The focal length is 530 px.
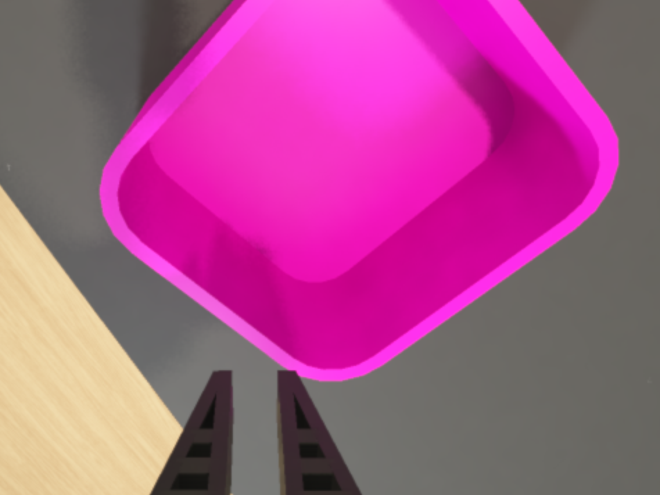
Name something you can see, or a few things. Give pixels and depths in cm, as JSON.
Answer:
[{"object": "bin", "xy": [359, 143], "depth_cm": 23.9}]

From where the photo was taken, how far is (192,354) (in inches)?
11.47

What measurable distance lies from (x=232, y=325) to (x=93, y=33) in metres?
0.13

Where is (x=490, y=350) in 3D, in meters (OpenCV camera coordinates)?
(0.085, 0.056, 0.315)

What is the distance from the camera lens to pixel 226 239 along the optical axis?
0.24 metres

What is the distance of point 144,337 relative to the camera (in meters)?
0.28

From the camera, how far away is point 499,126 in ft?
0.80

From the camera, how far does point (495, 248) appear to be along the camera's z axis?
211mm

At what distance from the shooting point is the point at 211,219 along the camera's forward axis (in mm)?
239

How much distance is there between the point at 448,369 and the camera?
31.9cm

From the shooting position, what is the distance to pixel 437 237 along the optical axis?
0.785 ft

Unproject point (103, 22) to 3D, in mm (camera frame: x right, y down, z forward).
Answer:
(-92, -91, 199)
